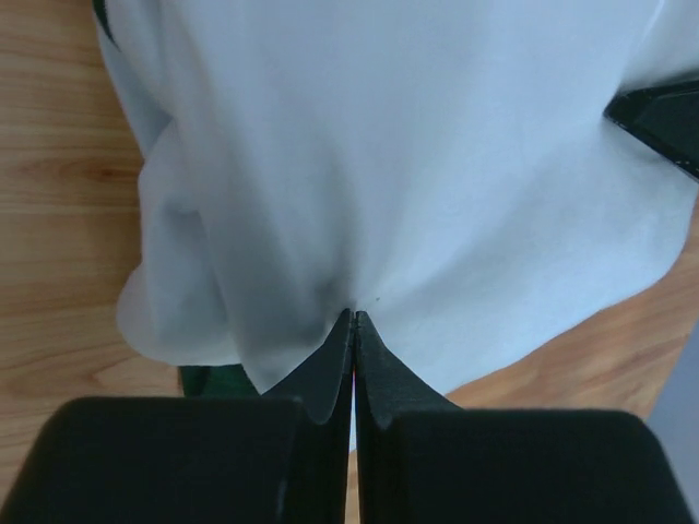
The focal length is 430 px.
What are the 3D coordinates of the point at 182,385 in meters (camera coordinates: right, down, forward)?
(-0.064, 0.044, 0.155)

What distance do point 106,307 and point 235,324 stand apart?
0.040 meters

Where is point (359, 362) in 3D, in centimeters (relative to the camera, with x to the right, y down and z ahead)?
(0.1, 2.3, 9.8)

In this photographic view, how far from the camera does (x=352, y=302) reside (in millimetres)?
152

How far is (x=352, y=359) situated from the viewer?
0.106 meters

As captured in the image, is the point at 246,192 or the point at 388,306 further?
the point at 388,306

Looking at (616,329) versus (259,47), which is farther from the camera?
(616,329)

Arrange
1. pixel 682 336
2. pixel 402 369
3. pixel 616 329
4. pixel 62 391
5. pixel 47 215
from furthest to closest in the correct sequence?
pixel 682 336 → pixel 616 329 → pixel 62 391 → pixel 47 215 → pixel 402 369

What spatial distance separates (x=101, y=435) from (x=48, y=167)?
10.7 centimetres

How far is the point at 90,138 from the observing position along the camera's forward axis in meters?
0.113

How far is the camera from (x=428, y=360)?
17.5 centimetres

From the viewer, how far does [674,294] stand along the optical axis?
0.433m

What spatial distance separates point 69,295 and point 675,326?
57.8 cm

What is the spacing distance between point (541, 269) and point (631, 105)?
8.3 centimetres

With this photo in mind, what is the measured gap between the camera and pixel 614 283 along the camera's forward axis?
209 mm

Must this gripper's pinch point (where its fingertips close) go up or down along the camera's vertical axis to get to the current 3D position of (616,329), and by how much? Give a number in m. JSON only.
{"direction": "down", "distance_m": 0.038}

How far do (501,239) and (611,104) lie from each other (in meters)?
0.081

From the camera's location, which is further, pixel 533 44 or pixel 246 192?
pixel 533 44

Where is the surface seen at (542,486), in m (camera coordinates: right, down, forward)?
(0.013, 0.015, 0.029)

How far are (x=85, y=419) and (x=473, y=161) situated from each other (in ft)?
0.487

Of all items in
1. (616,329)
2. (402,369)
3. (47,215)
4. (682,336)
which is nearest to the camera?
(402,369)

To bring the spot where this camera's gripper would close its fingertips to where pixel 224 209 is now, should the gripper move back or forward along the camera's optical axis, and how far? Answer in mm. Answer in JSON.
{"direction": "back", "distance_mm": 29}

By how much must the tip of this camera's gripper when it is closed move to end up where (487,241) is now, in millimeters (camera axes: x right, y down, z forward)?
(55, -30, 26)

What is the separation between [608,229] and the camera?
7.77 inches

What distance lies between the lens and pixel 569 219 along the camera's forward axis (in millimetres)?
189

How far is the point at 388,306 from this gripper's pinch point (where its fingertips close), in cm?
2.0

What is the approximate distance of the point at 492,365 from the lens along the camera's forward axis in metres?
0.192
